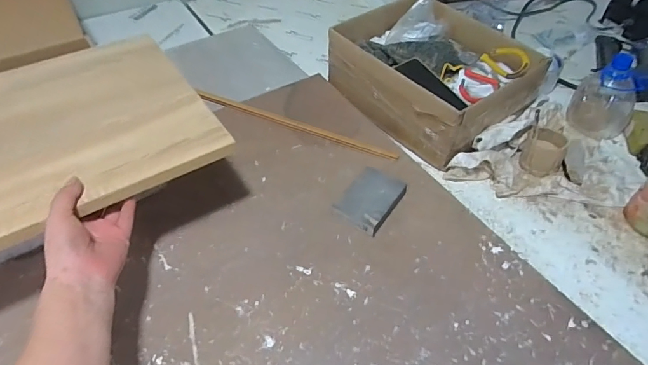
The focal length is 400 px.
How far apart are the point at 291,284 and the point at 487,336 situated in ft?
0.791

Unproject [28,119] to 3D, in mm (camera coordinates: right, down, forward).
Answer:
(-388, -82, 550)

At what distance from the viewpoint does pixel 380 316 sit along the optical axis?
0.480m

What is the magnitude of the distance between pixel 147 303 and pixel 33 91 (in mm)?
368

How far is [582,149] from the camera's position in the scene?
2.163 ft

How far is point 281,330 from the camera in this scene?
471 millimetres

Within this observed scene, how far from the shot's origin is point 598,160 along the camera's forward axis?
666 millimetres

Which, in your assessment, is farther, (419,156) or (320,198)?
(419,156)

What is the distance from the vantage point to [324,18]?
3.310 ft

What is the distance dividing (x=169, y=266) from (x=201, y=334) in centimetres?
10.9

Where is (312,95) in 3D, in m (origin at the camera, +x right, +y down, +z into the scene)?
(-0.020, -0.169, 0.786)

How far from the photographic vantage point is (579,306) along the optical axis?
0.498 m

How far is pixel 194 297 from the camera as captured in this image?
503mm

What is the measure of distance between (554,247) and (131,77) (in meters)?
0.668

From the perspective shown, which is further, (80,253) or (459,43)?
(459,43)

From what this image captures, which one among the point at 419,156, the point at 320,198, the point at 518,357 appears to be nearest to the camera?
the point at 518,357

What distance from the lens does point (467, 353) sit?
1.470ft

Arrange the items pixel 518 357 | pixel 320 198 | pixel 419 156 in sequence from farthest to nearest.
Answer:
pixel 419 156, pixel 320 198, pixel 518 357

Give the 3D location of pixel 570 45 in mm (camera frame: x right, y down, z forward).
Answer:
(588, -326, 938)

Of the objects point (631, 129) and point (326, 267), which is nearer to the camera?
point (326, 267)

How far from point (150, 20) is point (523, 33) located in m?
0.921

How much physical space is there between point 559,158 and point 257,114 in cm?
50.9

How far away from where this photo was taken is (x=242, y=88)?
3.058 ft
